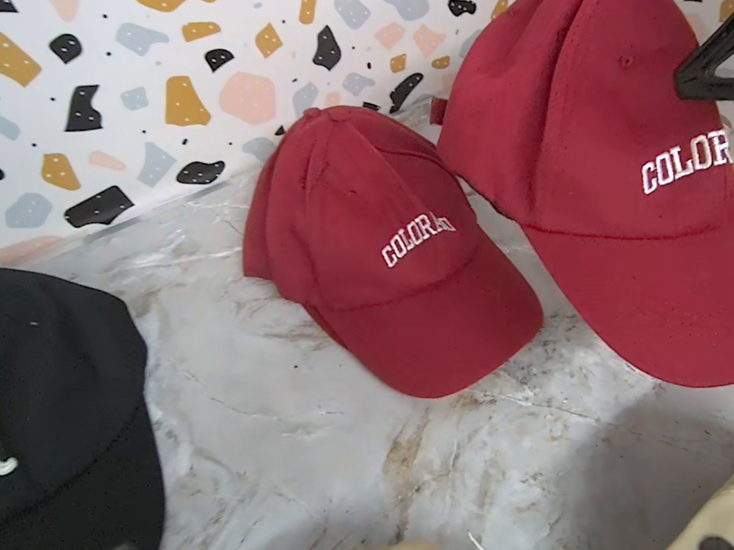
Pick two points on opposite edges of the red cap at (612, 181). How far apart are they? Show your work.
Actual size: about 23.6 cm
Edge pixels: (517, 1), (721, 385)
Size in the image = sqrt((721 - 517)^2 + (385 - 1)^2) = 435 px
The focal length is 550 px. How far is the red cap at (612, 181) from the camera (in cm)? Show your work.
Distance = focal length * actual size / size in the image = 550 * 23.6 / 435 = 29.8 cm
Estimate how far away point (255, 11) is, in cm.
49.1
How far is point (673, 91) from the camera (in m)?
0.302
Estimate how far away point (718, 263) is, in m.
0.300
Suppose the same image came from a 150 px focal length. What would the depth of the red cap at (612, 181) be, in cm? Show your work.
Distance = focal length * actual size / size in the image = 150 * 23.6 / 435 = 8.1 cm
